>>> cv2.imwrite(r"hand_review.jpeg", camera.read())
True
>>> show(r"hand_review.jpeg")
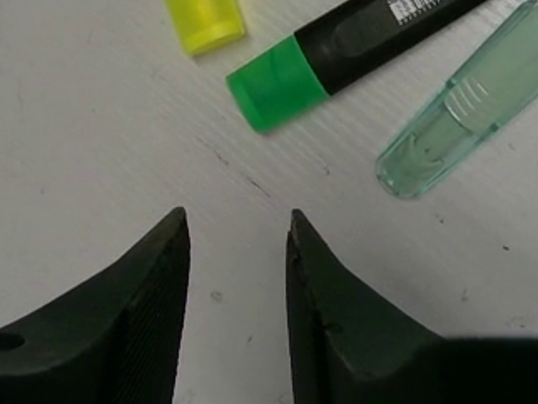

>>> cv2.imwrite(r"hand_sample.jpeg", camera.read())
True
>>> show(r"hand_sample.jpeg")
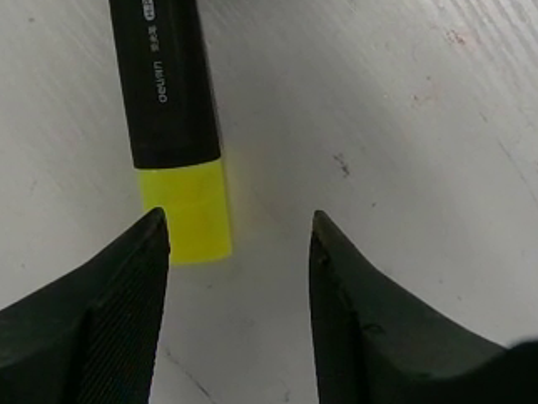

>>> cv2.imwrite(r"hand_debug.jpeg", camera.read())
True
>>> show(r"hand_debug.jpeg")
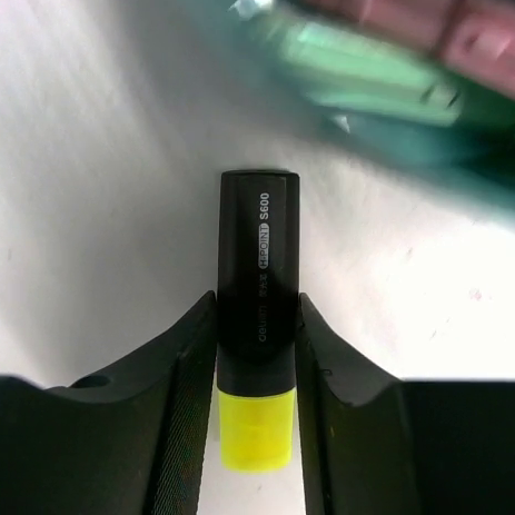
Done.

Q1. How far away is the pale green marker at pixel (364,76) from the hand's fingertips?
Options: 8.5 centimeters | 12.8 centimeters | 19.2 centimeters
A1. 8.5 centimeters

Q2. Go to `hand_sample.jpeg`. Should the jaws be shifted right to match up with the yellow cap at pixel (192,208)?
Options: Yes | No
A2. No

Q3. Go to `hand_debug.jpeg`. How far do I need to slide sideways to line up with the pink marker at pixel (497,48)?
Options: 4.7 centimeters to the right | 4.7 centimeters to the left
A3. 4.7 centimeters to the right

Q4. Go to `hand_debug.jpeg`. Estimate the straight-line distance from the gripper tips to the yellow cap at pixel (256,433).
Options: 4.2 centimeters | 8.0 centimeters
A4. 4.2 centimeters

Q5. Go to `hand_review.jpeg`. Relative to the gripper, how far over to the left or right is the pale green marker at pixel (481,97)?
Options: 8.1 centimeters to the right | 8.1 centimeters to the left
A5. 8.1 centimeters to the right

